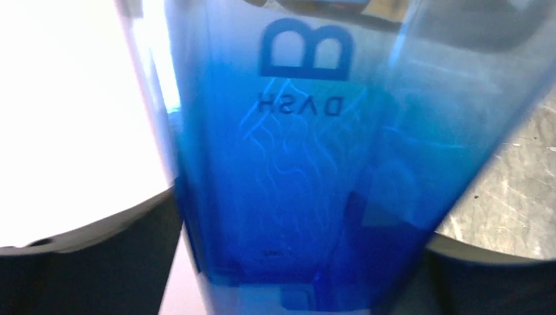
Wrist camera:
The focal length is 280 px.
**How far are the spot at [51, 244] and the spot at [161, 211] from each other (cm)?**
4.5 cm

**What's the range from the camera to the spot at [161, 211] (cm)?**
11.5 cm

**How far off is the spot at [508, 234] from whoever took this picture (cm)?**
25.4 cm

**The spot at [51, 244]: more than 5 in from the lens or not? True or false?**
false

